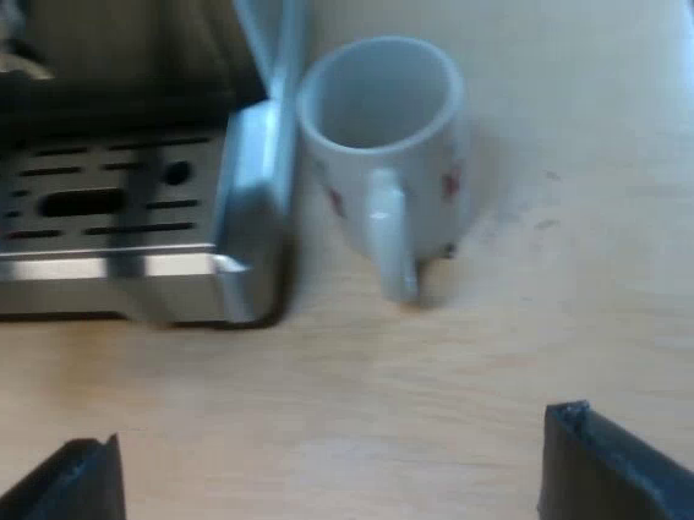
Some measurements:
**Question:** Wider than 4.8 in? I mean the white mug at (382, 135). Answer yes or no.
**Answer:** no

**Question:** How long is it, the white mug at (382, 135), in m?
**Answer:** 0.142 m

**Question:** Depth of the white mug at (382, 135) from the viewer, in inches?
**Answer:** 17.3 in

